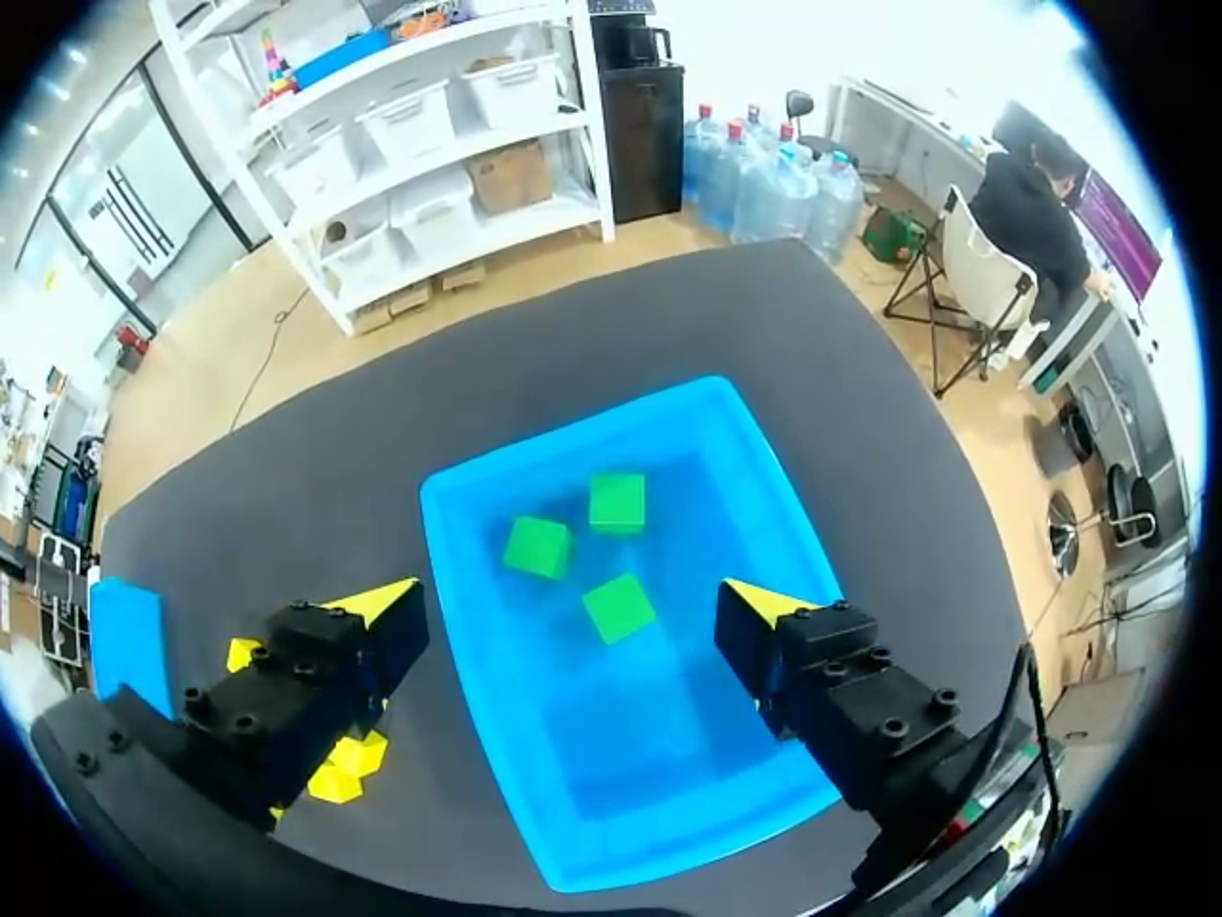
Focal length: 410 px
Would moving the gripper rightward in the image take it from the adjoining yellow cube seen at 354,755 toward the small green cube seen at 541,543? Answer in JSON. -> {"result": "yes"}
If you cut out the adjoining yellow cube seen at 354,755 and the small green cube seen at 541,543 and pasted them in a row reversing their left-to-right order, which would be leftmost, the adjoining yellow cube seen at 354,755 or the small green cube seen at 541,543? Answer in JSON. -> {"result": "the small green cube"}
